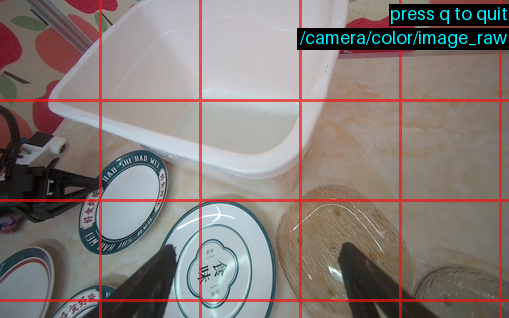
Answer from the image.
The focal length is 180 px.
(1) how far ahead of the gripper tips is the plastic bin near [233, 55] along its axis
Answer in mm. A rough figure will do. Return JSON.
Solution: {"result_mm": 308}
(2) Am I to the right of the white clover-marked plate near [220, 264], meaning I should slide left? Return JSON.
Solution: {"result": true}
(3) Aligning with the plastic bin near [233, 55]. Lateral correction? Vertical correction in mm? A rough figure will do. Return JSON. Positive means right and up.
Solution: {"right_mm": -39, "up_mm": 88}
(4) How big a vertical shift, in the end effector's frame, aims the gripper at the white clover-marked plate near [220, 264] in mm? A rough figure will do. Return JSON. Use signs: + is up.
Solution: {"up_mm": -169}
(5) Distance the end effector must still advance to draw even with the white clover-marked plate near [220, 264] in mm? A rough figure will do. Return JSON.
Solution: {"result_mm": 103}
